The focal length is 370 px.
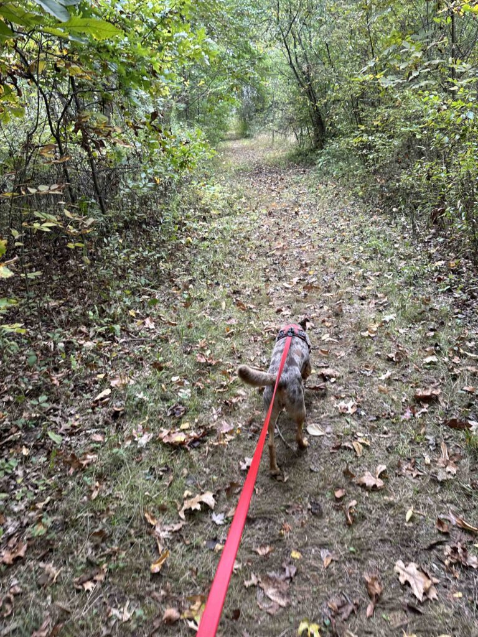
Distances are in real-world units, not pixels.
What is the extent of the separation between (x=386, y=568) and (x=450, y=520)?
2.16 ft

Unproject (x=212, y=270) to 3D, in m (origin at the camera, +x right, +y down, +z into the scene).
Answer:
(-0.52, -0.94, 7.32)

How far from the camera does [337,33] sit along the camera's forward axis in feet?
41.8

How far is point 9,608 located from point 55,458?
122cm

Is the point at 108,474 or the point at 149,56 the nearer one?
the point at 108,474

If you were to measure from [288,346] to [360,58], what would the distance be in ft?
38.9

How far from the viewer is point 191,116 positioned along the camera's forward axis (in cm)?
1933

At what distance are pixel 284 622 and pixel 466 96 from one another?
651 centimetres

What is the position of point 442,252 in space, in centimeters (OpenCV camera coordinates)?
(354, -114, 641)

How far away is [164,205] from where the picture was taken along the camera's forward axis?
29.6 feet

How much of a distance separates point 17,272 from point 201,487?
4.18 metres

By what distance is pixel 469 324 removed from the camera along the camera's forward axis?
4.78m

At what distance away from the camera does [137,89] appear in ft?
17.9

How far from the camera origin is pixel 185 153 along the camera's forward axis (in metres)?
6.02

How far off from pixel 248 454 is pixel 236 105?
40.6ft

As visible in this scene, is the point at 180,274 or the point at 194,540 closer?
the point at 194,540

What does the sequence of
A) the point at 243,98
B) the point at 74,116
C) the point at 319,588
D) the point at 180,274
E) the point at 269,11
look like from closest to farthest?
the point at 319,588, the point at 74,116, the point at 180,274, the point at 269,11, the point at 243,98

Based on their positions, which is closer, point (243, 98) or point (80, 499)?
point (80, 499)

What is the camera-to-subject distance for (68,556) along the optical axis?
2766 mm

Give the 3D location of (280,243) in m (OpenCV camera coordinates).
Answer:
(0.98, -1.77, 8.70)

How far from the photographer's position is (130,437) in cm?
376

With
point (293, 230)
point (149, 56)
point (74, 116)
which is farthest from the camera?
point (293, 230)

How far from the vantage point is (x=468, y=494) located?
9.78 ft
